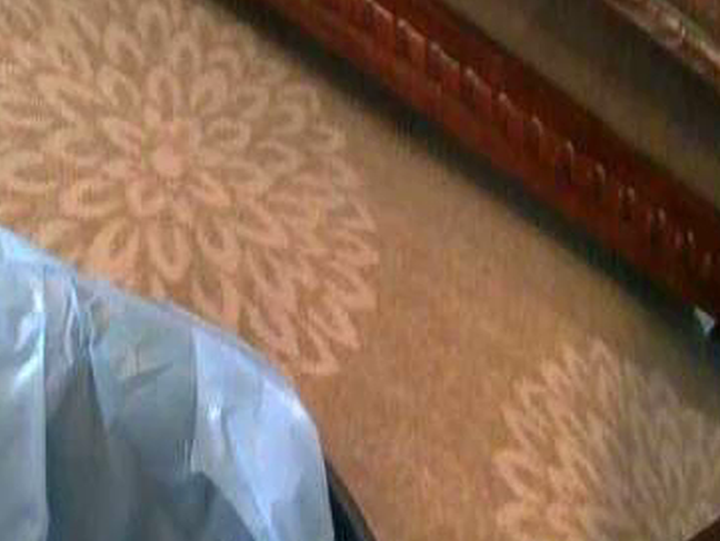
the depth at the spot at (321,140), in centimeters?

75.3 cm

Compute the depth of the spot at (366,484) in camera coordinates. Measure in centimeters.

54.0 cm

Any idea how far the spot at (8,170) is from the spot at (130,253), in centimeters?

11.3 cm

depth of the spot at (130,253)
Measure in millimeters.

556 mm

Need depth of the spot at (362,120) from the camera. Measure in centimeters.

80.5 cm

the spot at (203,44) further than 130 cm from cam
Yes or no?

no

